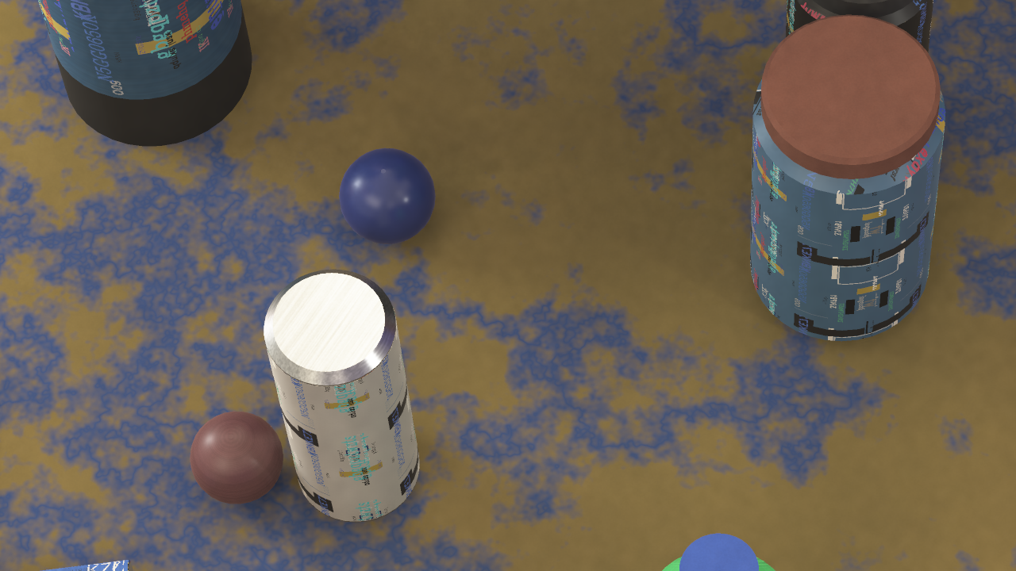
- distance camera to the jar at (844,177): 4.5 feet
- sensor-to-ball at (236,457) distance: 4.7 feet
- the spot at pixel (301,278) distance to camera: 4.5 feet
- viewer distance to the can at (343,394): 4.4 feet
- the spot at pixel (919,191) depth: 4.6 feet
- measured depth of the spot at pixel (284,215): 5.1 feet
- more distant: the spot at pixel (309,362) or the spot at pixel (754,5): the spot at pixel (754,5)
